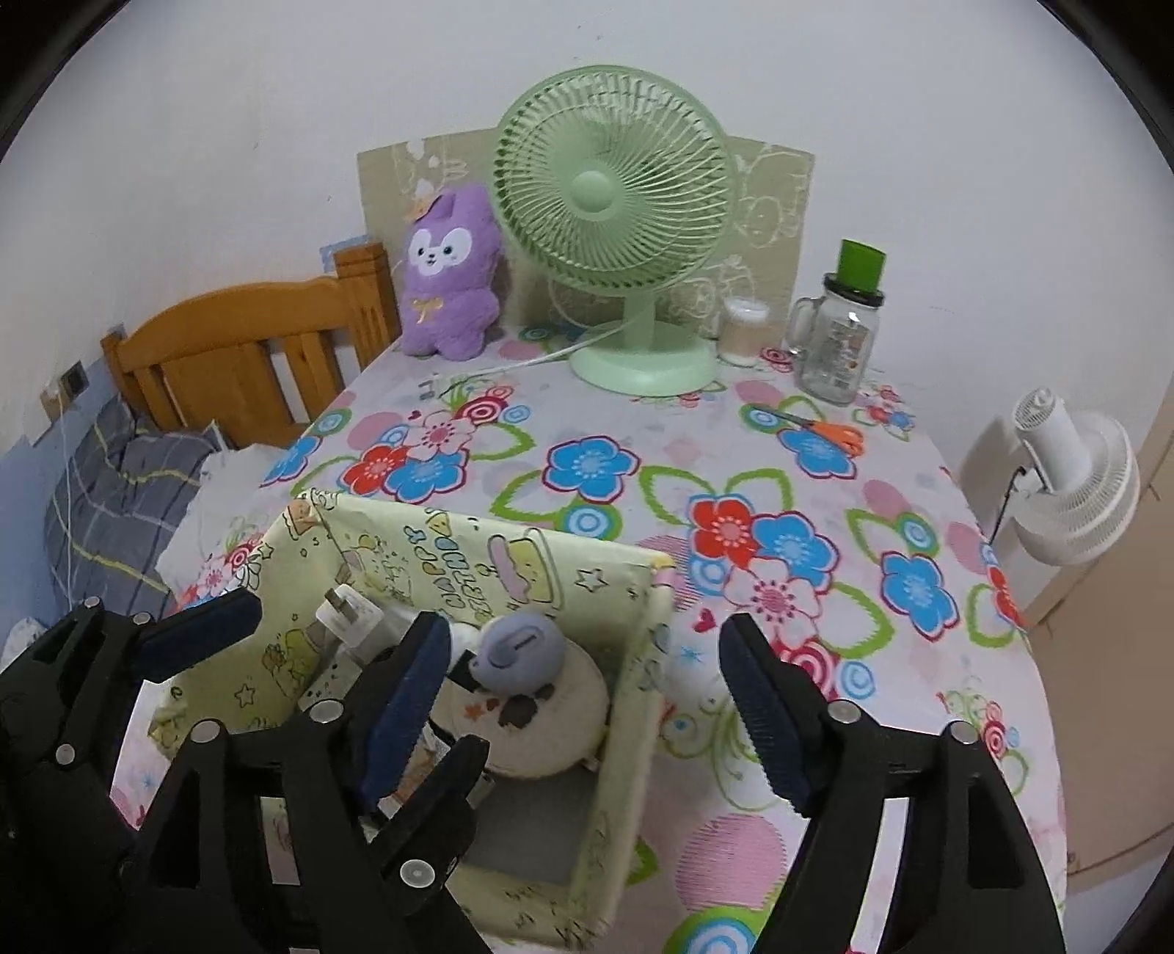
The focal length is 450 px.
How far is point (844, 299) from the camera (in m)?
0.38
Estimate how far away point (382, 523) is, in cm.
20.5
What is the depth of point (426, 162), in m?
0.44
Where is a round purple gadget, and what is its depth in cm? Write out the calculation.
Location: (523, 647)
Opposite edges: (481, 639), (560, 670)
Size in pixels = √((560 − 481)² + (670 − 639)²) = 85 px
Real size ≈ 3.8 cm
Distance from the camera = focal length × real size / size in pixels = 450 × 3.8 / 85 = 20.1 cm
